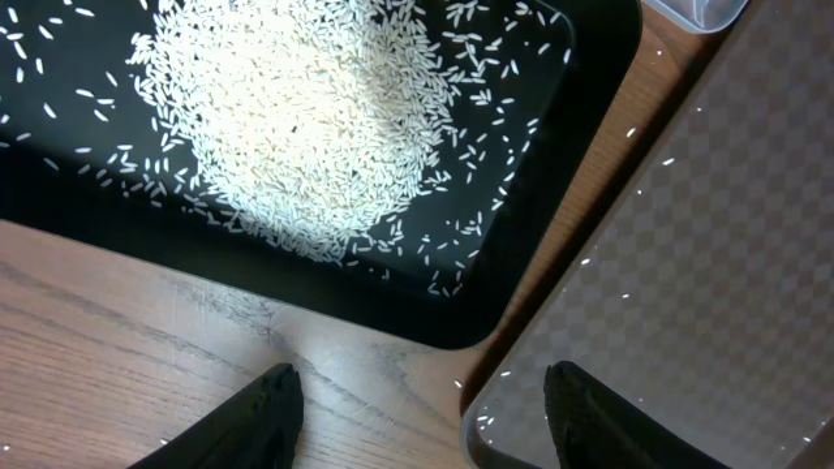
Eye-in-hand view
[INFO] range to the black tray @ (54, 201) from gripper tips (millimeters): 205
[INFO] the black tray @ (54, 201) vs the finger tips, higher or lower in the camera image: higher
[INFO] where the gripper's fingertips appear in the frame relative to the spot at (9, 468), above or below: above
